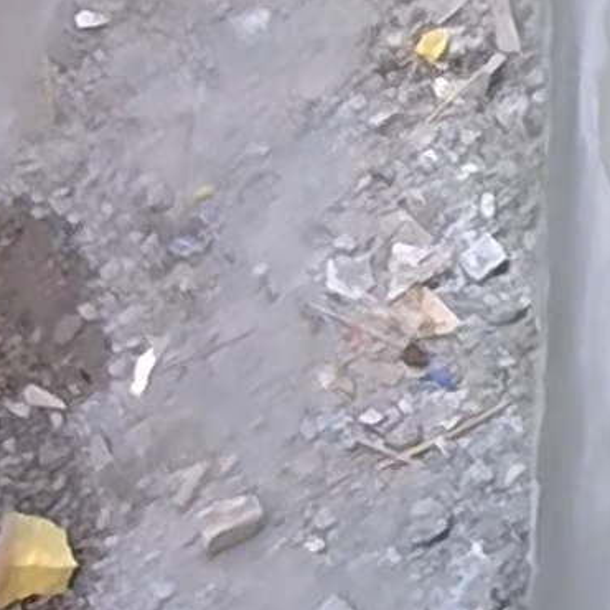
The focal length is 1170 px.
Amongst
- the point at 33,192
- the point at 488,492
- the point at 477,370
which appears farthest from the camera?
the point at 33,192

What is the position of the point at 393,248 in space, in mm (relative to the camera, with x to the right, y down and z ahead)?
(163, -104, 2195)

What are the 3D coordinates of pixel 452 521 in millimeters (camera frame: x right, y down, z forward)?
(224, 328, 1750)

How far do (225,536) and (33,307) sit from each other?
2.148 feet

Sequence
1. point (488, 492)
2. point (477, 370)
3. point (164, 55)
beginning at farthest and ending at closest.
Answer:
point (164, 55)
point (477, 370)
point (488, 492)

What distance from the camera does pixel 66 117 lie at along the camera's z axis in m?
2.474

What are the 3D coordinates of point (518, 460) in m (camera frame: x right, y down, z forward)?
(0.335, 0.244, 1.827)

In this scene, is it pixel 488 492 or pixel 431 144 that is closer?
pixel 488 492

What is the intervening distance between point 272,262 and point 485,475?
24.01 inches

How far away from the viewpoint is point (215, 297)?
212.3 centimetres

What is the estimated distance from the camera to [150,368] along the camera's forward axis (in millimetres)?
1998

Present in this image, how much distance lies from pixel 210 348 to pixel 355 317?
0.864ft

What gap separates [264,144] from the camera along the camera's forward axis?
95.54 inches

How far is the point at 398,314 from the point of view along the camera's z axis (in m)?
2.072

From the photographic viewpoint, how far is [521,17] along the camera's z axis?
271.4cm

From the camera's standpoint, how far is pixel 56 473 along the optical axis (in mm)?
1844

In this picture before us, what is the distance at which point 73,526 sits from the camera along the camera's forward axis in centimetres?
177.4

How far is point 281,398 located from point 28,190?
74.7 cm

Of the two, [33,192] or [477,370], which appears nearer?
[477,370]

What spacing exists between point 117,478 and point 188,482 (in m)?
0.116

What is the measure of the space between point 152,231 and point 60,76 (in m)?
0.537

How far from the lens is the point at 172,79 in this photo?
8.376ft

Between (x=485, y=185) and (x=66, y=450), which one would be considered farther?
(x=485, y=185)
